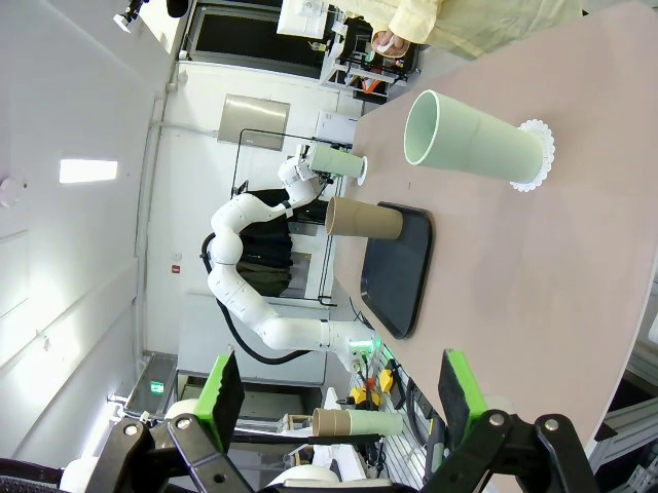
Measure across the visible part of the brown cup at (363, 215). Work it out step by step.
Physical size ~ 7.0 cm
Edge pixels: (362, 236), (365, 203)
Size in the image = sqrt((365 - 362)**2 + (236 - 203)**2) = 33 px
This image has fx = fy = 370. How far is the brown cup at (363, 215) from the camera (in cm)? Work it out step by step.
Depth = focal length * physical size / size in the image = 370 * 7.0 / 33 = 78.5 cm
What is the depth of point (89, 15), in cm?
177.8
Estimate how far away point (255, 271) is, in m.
4.30
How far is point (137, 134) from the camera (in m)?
3.48
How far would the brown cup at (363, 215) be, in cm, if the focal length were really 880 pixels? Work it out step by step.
Depth = focal length * physical size / size in the image = 880 * 7.0 / 33 = 186.7 cm
